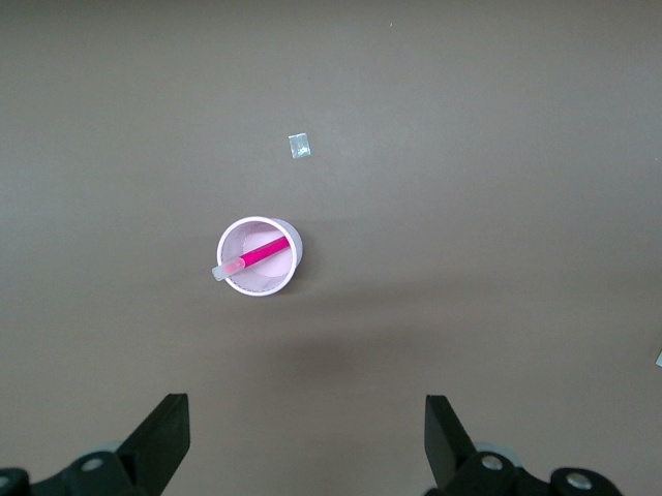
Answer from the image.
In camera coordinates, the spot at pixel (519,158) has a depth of 20 inches.
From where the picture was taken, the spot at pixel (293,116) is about 20 inches away.
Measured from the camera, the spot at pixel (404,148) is 20 inches away.
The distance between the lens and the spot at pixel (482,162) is 20 inches.
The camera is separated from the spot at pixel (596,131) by 20 inches.
